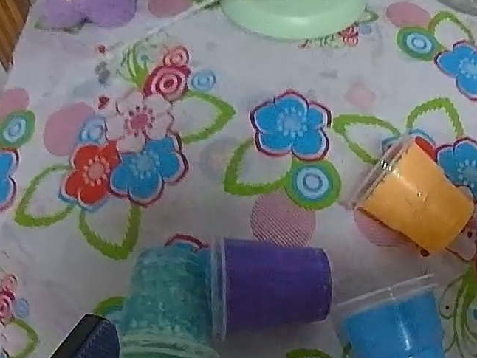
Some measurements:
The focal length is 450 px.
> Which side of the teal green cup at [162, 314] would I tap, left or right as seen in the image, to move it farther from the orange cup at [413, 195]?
right
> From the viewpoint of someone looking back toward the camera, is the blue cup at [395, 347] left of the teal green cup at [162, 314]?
yes
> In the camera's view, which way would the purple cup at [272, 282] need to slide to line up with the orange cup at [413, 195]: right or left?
right
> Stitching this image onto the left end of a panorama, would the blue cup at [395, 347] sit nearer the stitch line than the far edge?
yes
